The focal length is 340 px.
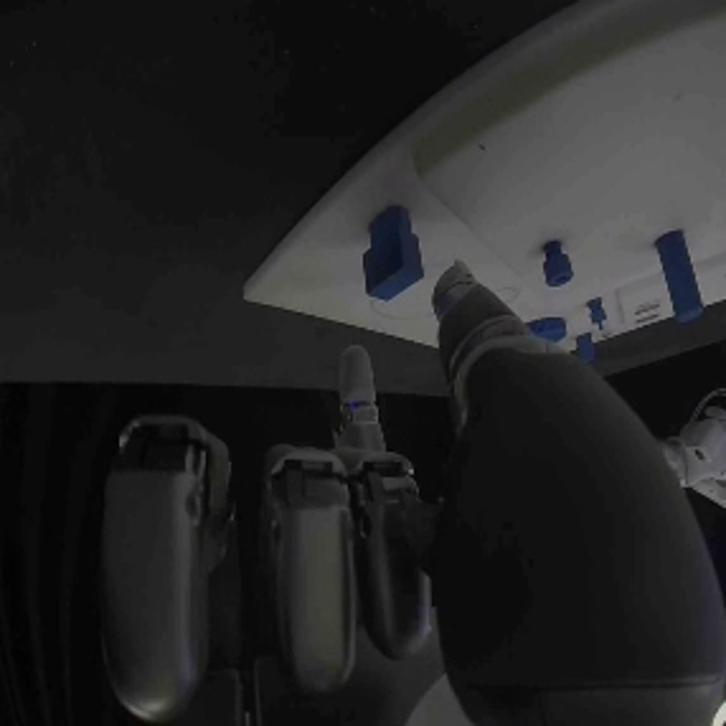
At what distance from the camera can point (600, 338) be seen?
0.356 metres

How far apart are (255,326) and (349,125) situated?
14.4 centimetres

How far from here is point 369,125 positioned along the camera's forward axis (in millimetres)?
110

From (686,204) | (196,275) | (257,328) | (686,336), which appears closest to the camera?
(686,204)

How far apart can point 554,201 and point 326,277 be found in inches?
4.44

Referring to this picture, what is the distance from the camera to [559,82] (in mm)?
72

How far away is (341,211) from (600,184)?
0.101 meters

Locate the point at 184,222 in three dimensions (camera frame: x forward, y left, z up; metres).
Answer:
(0.135, 0.078, 0.049)

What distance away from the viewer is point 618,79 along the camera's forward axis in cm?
6.5

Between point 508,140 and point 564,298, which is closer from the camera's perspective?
point 508,140

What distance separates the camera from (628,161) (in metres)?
0.090

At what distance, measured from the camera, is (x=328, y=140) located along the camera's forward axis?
115 mm

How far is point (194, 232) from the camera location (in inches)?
5.59

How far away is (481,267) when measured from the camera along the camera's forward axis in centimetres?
18.6

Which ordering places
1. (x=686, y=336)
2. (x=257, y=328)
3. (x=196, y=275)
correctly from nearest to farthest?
(x=196, y=275) → (x=257, y=328) → (x=686, y=336)

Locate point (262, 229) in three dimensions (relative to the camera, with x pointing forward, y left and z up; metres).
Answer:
(0.149, 0.046, 0.048)

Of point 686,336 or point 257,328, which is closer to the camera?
point 257,328

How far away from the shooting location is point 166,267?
0.517 ft

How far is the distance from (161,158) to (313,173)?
2.24 inches

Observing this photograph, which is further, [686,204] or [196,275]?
[196,275]

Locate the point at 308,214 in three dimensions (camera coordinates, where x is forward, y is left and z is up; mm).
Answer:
(142, 24, 51)

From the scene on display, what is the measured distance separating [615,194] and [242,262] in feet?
0.558

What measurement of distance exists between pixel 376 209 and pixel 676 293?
0.498ft
